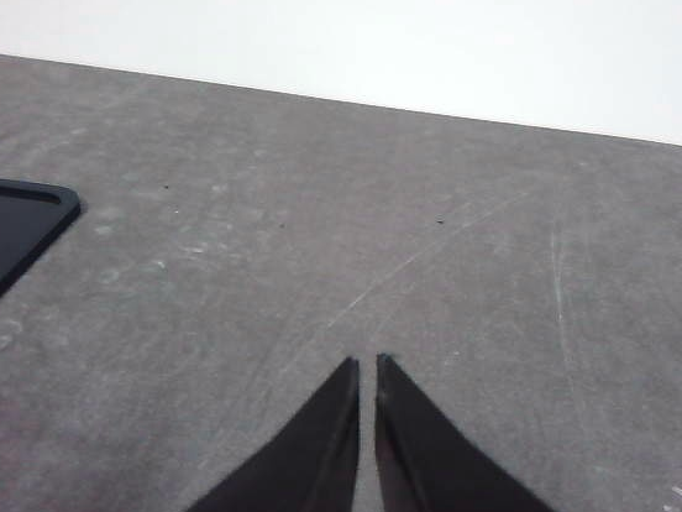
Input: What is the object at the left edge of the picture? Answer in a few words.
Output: Part of a black, tray-like object
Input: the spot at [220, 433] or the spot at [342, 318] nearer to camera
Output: Pretty sure it's the spot at [220, 433].
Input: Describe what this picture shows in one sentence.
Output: A gripper's two dark fingers reach over a scuffed grey surface, with a white area behind it and part of a black, rimmed object at the left.
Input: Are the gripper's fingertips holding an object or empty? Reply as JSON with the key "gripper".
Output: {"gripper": "empty"}
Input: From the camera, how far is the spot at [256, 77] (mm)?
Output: Looks like 690 millimetres.
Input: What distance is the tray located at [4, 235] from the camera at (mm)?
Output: 371 millimetres from the camera.
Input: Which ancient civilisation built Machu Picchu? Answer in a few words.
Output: The Inca
